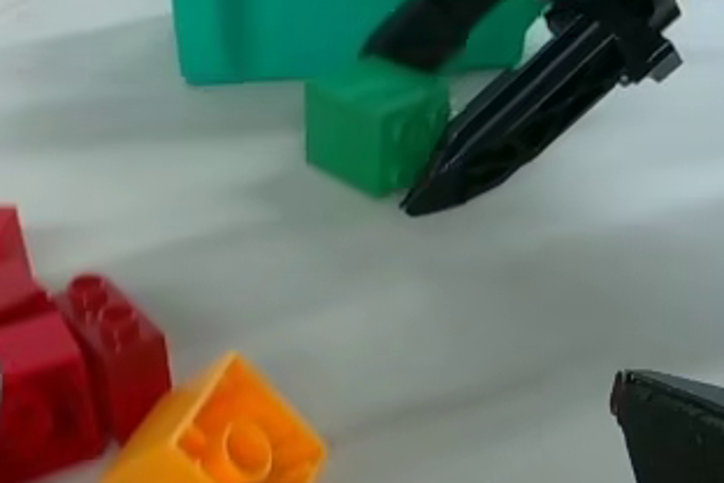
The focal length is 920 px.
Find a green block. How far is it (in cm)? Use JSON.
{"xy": [377, 128], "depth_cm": 30.8}
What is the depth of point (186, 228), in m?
0.321
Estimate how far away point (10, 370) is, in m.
0.215
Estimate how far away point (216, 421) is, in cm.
20.9
